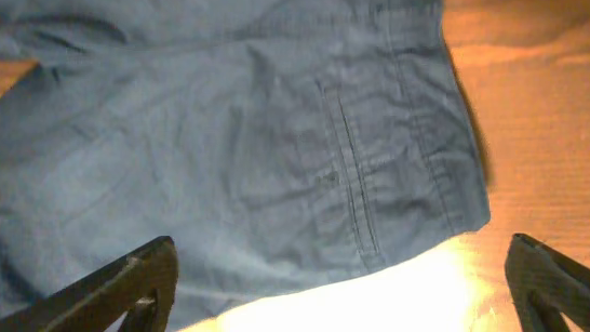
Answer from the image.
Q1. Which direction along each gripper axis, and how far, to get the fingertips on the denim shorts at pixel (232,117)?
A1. Shift 0.10 m to the left, 0.04 m down and 0.22 m forward.

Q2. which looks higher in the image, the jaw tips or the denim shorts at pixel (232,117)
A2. In the image, the denim shorts at pixel (232,117) appears higher than the jaw tips.

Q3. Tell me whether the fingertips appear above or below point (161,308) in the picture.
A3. The fingertips appear above point (161,308) in the picture.

